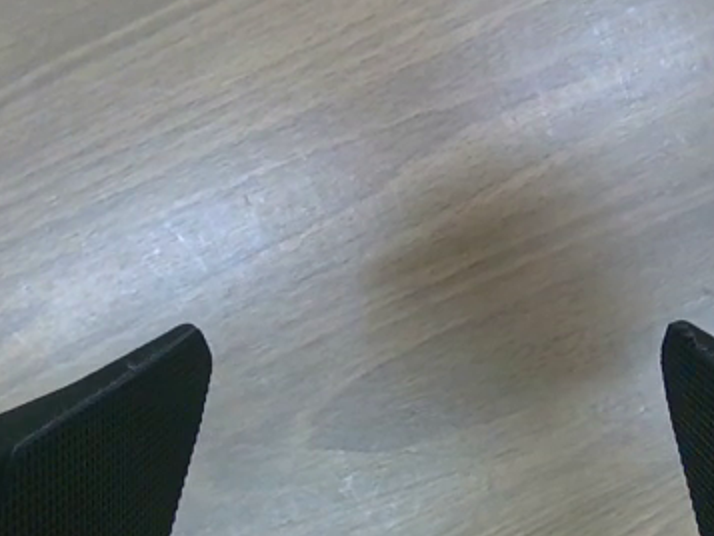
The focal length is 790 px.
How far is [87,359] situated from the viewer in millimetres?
241

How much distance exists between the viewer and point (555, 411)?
0.22m

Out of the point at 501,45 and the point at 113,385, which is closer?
the point at 113,385

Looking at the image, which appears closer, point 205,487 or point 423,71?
point 423,71

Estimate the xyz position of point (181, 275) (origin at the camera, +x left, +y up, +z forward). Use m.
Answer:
(0.049, -0.002, 0.232)

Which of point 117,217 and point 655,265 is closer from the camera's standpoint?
point 655,265

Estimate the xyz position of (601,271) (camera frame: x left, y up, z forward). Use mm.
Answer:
(-67, -1, 209)

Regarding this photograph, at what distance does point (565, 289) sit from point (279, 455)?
0.312 feet

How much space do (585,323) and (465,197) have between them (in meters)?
0.05

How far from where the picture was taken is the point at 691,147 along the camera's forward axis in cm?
20.0

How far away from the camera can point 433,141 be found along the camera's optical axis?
21.3 cm

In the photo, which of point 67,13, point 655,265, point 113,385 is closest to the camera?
point 113,385

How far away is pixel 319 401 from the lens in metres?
0.23

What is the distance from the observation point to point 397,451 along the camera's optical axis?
0.23 metres

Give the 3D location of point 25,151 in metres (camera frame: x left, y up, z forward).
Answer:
(0.094, 0.034, 0.236)

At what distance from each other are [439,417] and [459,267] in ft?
0.14

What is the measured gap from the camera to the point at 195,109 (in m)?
0.23

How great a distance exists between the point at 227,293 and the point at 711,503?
148 mm

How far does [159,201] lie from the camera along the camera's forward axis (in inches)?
9.06

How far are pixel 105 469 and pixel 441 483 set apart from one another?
5.14 inches

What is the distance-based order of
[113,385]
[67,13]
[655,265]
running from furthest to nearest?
1. [67,13]
2. [655,265]
3. [113,385]

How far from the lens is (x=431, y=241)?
0.711 feet
